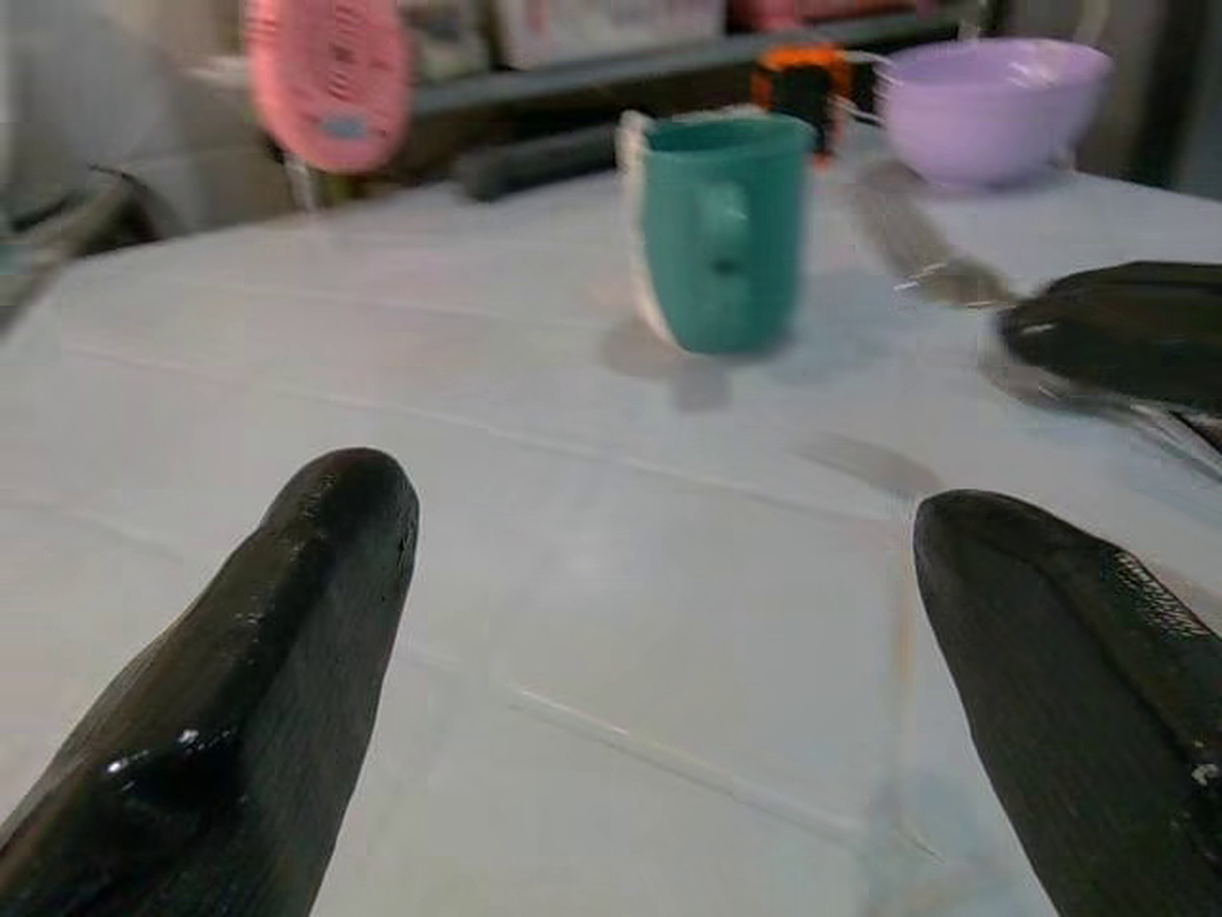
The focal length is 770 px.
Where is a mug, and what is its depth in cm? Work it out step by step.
Location: (715, 224)
Endpoints: (633, 239), (804, 227)
Size in pixels = sqrt((804 - 633)^2 + (239 - 227)^2) = 171 px
Real size: about 7.2 cm
Depth = focal length * real size / size in pixels = 770 * 7.2 / 171 = 32.4 cm
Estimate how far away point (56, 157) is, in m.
0.755
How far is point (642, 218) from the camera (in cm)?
32.4
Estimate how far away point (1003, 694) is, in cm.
7.9
